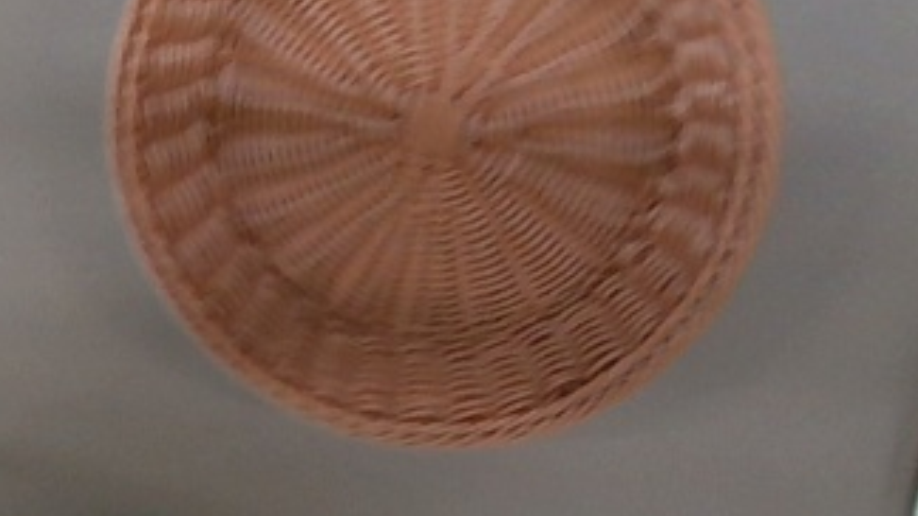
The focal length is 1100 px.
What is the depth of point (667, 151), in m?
0.508
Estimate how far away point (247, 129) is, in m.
0.535
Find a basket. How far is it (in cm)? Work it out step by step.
Pixel: (443, 111)
Opposite edges: (109, 116), (780, 116)
Size in pixels = 780 − 109 = 671 px
Real size ≈ 29.0 cm
Distance = focal length × real size / size in pixels = 1100 × 29.0 / 671 = 47.5 cm
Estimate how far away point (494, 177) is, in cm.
52.3
